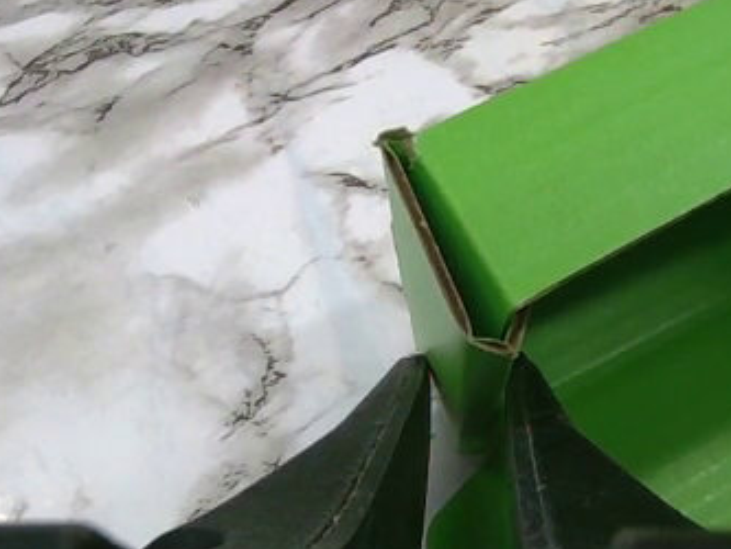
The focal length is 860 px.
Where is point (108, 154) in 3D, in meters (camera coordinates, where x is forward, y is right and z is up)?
(0.206, -0.057, 0.027)

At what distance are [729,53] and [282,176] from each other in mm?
113

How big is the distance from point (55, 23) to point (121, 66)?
0.082 ft

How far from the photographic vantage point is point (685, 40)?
0.11 meters

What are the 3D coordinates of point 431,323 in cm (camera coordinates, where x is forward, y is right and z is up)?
(12.9, 1.0, -0.7)

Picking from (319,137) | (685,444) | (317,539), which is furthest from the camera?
(319,137)

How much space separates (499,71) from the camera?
201 mm

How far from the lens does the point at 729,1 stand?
107 millimetres

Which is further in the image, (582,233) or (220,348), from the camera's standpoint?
(220,348)

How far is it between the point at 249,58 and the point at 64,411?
92mm

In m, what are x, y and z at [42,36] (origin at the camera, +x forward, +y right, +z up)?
(0.228, -0.079, 0.059)

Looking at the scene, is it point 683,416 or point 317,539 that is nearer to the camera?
point 317,539

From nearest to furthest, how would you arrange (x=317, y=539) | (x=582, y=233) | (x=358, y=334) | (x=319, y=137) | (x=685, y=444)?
1. (x=317, y=539)
2. (x=582, y=233)
3. (x=685, y=444)
4. (x=358, y=334)
5. (x=319, y=137)

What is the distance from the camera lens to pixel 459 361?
0.12 m

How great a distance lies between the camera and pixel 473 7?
21.2cm

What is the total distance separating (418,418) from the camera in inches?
4.74

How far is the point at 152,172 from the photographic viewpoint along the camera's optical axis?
20.2 cm

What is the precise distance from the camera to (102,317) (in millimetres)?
186

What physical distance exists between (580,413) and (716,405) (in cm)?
2.5

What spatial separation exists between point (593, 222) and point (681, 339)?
0.07 m

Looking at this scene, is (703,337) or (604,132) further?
(703,337)

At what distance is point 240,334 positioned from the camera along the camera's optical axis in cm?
17.9

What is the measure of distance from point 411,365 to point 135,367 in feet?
0.21
